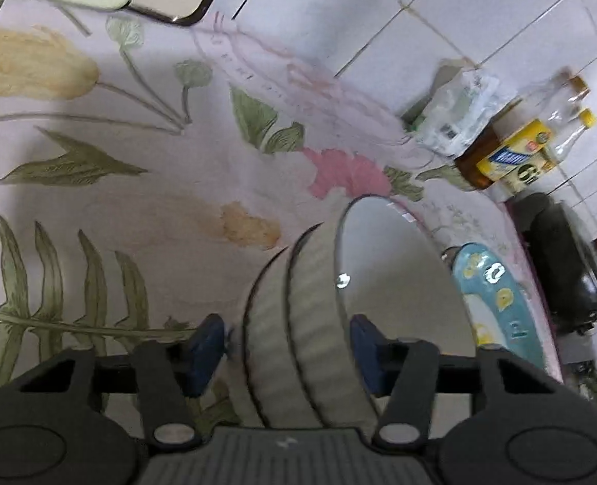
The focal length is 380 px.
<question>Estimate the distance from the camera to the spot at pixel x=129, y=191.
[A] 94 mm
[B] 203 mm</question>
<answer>[B]</answer>
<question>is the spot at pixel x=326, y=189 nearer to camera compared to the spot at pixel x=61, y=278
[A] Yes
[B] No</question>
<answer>[B]</answer>
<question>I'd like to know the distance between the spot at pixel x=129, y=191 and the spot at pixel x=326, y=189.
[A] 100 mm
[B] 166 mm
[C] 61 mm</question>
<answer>[B]</answer>
